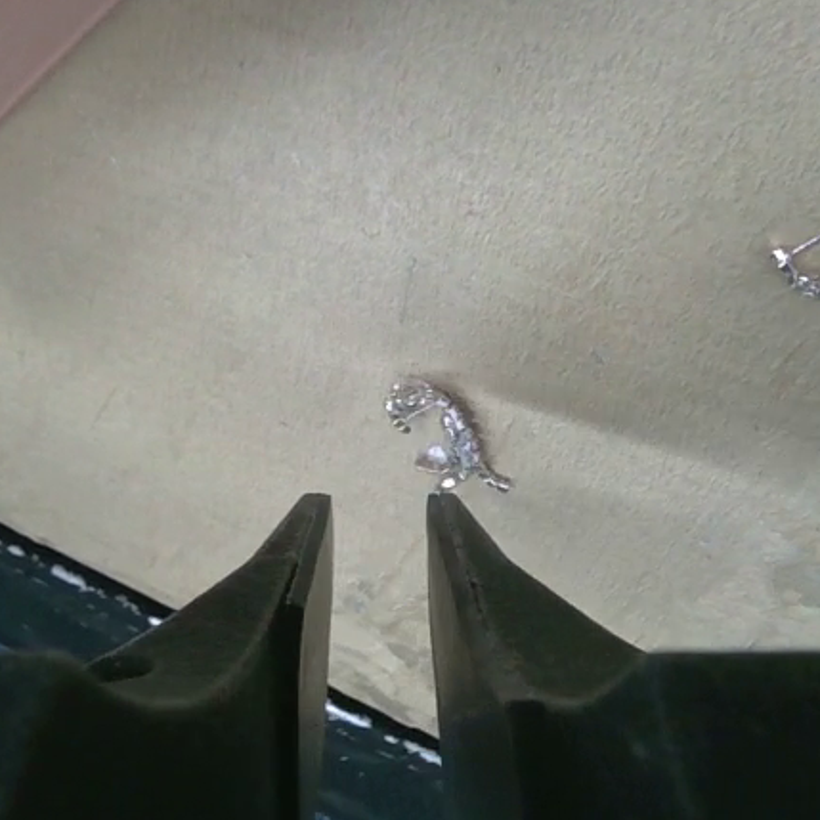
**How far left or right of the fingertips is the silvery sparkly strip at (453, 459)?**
Should be 1.6 centimeters to the right.

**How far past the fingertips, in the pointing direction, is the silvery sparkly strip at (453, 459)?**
Approximately 2.8 centimeters.

